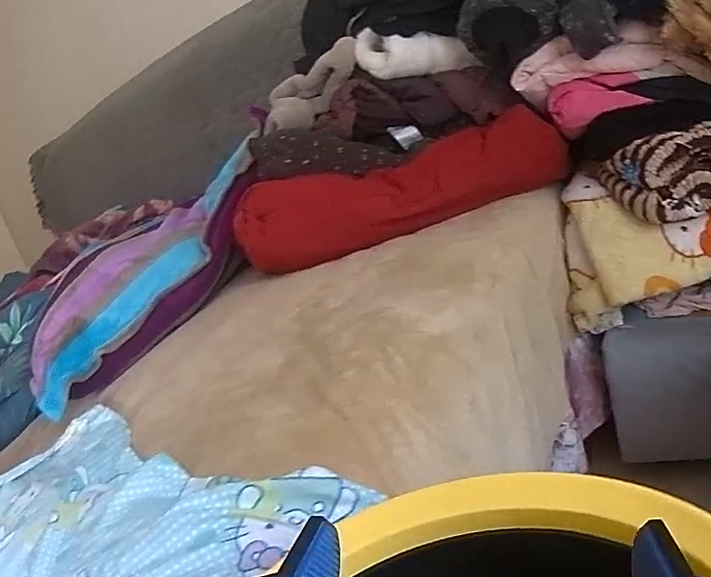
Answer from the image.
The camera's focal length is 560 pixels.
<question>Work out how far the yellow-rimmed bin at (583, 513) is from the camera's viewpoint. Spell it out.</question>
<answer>Eight inches</answer>
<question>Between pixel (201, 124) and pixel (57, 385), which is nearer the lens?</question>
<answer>Pixel (57, 385)</answer>
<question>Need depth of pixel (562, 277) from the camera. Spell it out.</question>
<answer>Twenty-nine inches</answer>
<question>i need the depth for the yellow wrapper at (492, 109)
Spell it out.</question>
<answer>Not in view</answer>
